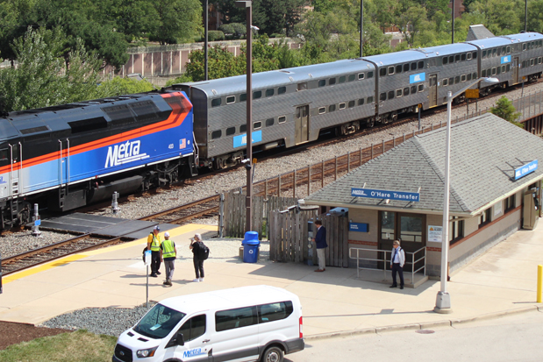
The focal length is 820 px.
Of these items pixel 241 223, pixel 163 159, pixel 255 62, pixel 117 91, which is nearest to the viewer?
pixel 241 223

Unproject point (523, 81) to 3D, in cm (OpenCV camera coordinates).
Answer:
(1989, -791, 6488)

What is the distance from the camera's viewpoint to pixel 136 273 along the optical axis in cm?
2321

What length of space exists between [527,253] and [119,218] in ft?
46.2

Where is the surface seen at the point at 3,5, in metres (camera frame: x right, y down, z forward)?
(-25.79, -16.90, 78.22)

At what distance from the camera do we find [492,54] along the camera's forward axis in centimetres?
5905

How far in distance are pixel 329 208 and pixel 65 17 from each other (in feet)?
169

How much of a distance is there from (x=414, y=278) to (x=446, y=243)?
2.57 meters

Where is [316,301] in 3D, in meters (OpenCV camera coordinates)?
(1.12, 3.01, 20.78)

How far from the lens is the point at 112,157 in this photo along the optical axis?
102ft

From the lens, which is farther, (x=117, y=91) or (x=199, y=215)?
(x=117, y=91)

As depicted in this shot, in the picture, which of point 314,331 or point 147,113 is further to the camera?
point 147,113

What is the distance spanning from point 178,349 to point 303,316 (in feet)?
15.4

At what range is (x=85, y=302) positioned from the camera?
2068 cm

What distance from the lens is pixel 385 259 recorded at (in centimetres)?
2273

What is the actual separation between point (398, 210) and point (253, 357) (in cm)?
720

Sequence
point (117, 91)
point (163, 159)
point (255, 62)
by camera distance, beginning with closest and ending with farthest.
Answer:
point (163, 159)
point (117, 91)
point (255, 62)

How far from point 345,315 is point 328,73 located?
24.9m

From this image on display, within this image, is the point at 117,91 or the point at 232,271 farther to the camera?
the point at 117,91

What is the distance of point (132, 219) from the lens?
2983 cm

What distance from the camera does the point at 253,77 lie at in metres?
38.7

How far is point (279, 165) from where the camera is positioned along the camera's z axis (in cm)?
3845

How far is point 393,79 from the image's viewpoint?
4833 cm
